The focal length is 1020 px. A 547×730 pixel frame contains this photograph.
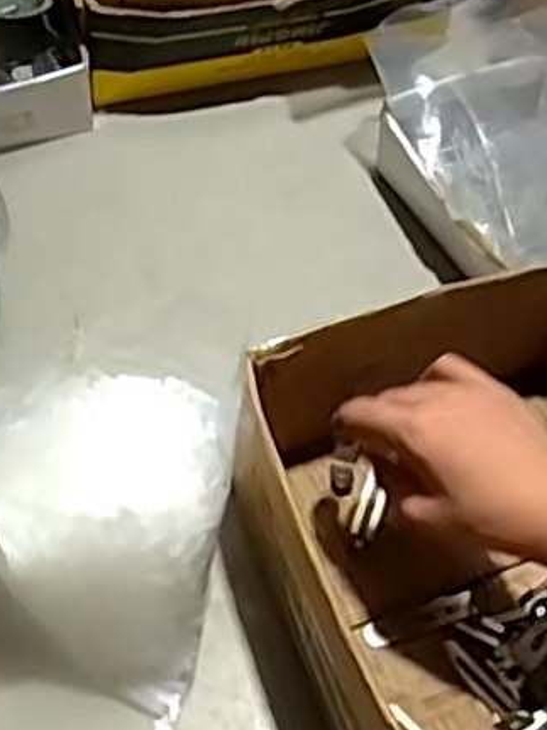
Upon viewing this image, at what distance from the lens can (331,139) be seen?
0.874 meters

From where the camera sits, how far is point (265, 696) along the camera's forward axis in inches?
23.37

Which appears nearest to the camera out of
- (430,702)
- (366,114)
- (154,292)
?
(430,702)

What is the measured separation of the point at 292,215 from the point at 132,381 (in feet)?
0.863

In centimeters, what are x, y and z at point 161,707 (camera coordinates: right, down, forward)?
(-6.3, 18.9, 58.1)

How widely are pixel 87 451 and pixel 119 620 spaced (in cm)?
9.3

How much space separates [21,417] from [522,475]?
0.921 ft

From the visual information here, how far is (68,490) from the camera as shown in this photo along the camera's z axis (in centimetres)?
55.5

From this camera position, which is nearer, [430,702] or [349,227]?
[430,702]

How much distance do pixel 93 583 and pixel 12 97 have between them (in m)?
0.465

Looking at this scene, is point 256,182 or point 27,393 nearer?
point 27,393

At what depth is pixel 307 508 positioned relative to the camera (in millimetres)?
653

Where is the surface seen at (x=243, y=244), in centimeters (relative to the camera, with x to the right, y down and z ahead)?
(-2.4, -9.6, 80.4)

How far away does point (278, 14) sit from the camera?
84.5cm

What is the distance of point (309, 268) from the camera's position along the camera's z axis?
78.6cm

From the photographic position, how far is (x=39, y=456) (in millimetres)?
571

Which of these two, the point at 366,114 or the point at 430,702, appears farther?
the point at 366,114

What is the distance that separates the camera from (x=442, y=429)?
0.535m

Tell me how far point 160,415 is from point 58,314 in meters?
0.191

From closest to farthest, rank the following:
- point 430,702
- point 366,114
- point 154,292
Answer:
point 430,702, point 154,292, point 366,114

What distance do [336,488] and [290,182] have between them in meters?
0.289

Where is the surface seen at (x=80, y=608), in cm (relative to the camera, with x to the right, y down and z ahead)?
(-10.3, 12.9, 54.5)

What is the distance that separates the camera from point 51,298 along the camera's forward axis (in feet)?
2.487
